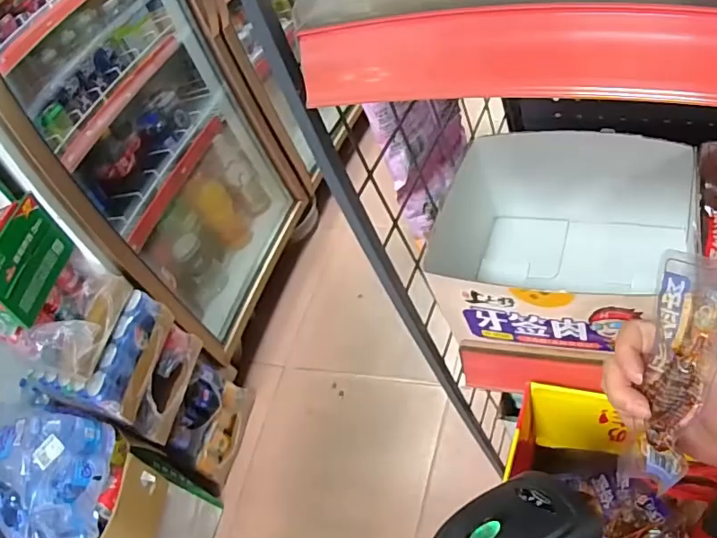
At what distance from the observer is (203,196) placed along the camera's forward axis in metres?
1.520

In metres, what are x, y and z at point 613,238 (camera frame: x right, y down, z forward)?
(0.244, -0.032, 0.491)

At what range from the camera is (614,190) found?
1.536ft

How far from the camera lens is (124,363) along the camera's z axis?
3.525ft

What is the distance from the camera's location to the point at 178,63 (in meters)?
2.303

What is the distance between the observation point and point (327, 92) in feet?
3.929

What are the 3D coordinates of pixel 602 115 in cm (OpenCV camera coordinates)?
(26.4, -17.9, 55.9)

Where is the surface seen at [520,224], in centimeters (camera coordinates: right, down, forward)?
(16.4, -4.6, 54.4)

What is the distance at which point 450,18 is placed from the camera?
890 millimetres

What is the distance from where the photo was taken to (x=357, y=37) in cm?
101.5

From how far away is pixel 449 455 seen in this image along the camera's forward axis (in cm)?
118.0

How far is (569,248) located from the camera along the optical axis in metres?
0.504
